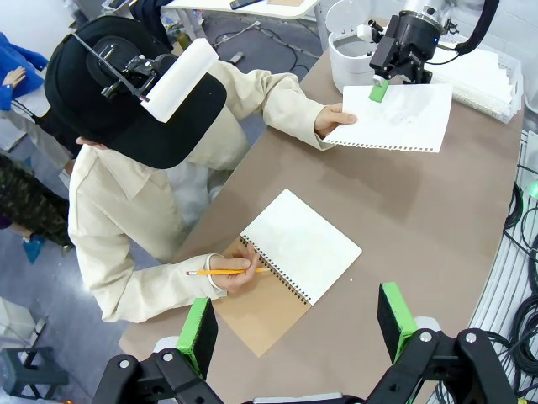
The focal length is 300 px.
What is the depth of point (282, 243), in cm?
60.2
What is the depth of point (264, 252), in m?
0.60
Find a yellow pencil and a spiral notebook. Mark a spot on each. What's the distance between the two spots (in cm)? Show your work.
Yellow pencil: at (261, 269), depth: about 58.2 cm
Spiral notebook: at (305, 252), depth: about 58.4 cm
Gap across the image: about 9.3 cm
Depth gap = 58.4 - 58.2 = 0.2 cm
Distance = sqrt(gap across the image^2 + depth gap^2) = sqrt(9.3^2 + 0.2^2) = 9.3 cm
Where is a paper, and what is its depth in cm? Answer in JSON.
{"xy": [409, 121], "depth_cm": 44.7}
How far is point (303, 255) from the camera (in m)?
0.58
